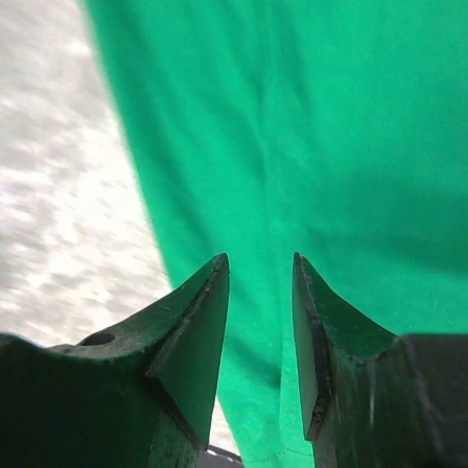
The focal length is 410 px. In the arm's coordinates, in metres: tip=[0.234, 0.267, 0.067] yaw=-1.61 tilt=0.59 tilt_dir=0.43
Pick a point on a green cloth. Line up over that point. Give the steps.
Green cloth: at (384, 122)
Spot straight below the gripper: (295, 217)
Gap right in the image ≈ 0.037 m
Gap up in the image ≈ 0.046 m
Image right, in the arm's axes = (cos(yaw), sin(yaw)) = (cos(-1.61), sin(-1.61)) = (-0.039, -0.999)
Image up, in the arm's axes = (-sin(yaw), cos(yaw)) = (0.999, -0.039)
Move = gap right × image right + gap up × image up = 0.037 × (-0.039, -0.999) + 0.046 × (0.999, -0.039) = (0.045, -0.039) m
New position = tip + move = (0.234, 0.267) + (0.045, -0.039) = (0.279, 0.228) m
Length of the move = √(0.045² + (-0.039)²) = 0.060 m
Already lined up (within 0.02 m)? 0.060 ≥ 0.02, so no
